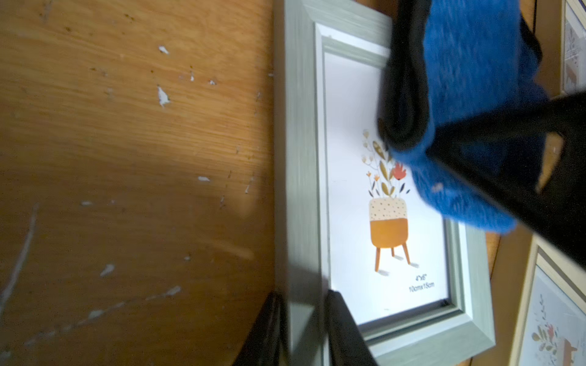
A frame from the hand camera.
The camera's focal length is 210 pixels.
[request] What is the forward (approach-axis) distance from the jaw tips to the cloth at x=469, y=79?
[reply] 56 millimeters
[request] Do you need to move left to be aligned with the cloth at x=469, y=79? (yes/no)
[reply] no
[request] How far is the cloth at x=469, y=79 displaced vertically from the end effector's aim, in the end effector frame?
[reply] up by 85 millimeters
